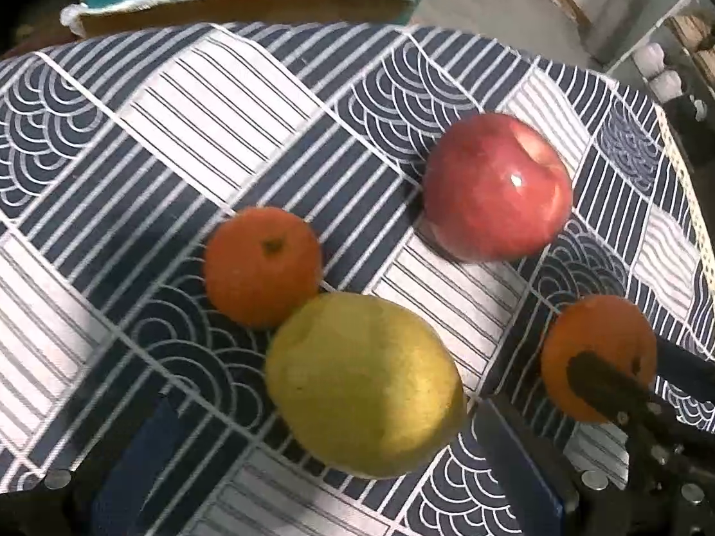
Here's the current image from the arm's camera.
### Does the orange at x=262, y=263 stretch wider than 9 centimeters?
no

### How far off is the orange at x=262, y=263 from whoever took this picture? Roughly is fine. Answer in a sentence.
Looking through the camera, the orange at x=262, y=263 is about 13 centimeters away.

